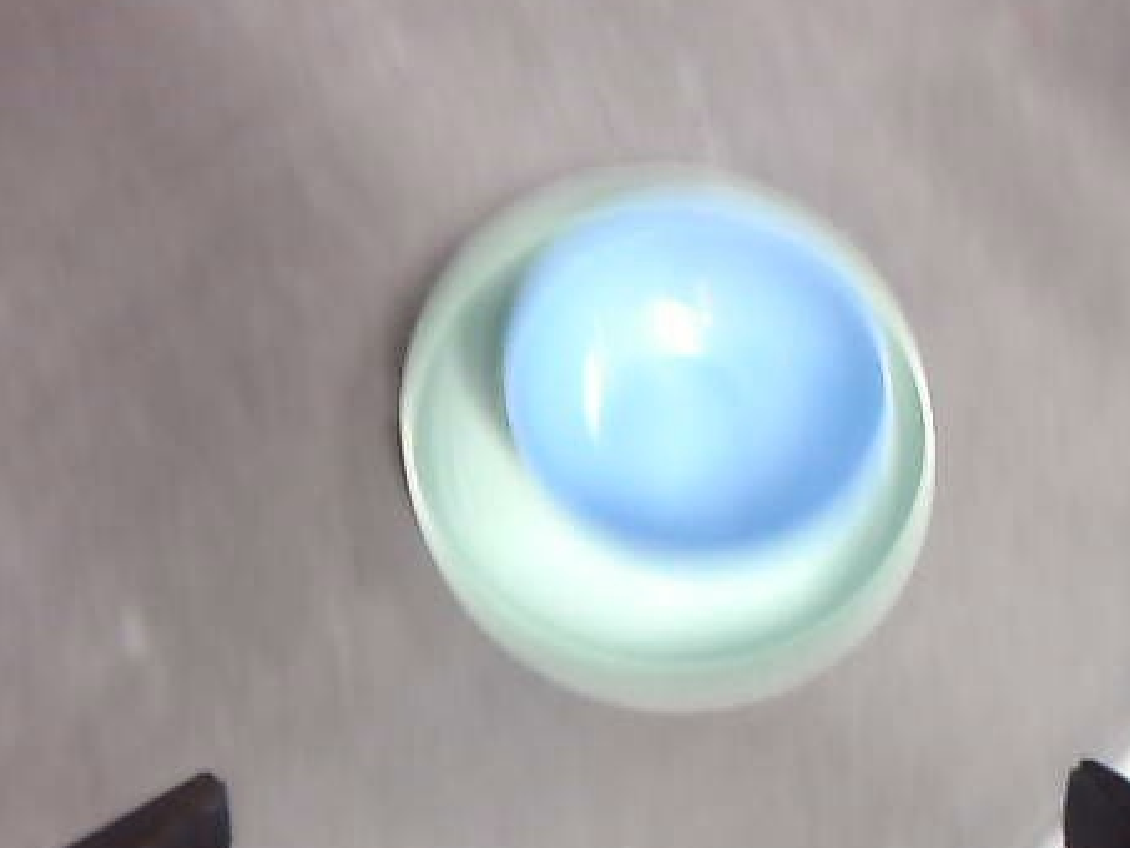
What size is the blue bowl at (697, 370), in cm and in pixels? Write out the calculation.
Actual span ≈ 14.1 cm
Opposite edges: (505, 370), (886, 370)
Span in the image = 886 − 505 = 381 px
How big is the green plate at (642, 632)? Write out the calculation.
Actual span ≈ 21.8 cm
Opposite edges: (667, 170), (667, 709)
Span in the image = 709 − 170 = 539 px
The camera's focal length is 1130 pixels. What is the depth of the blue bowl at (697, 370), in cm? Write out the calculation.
Distance = focal length × actual span ÷ span in the image = 1130 × 14.1 ÷ 381 = 41.8 cm
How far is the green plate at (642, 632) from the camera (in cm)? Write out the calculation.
Distance = focal length × actual span ÷ span in the image = 1130 × 21.8 ÷ 539 = 45.7 cm
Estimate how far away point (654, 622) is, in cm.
42.3
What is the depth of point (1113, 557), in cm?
45.7
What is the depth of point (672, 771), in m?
0.421
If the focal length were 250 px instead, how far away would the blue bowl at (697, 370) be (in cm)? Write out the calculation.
Distance = focal length × actual span ÷ span in the image = 250 × 14.1 ÷ 381 = 9.3 cm
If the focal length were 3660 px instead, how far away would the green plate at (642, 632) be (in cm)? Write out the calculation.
Distance = focal length × actual span ÷ span in the image = 3660 × 21.8 ÷ 539 = 148.0 cm
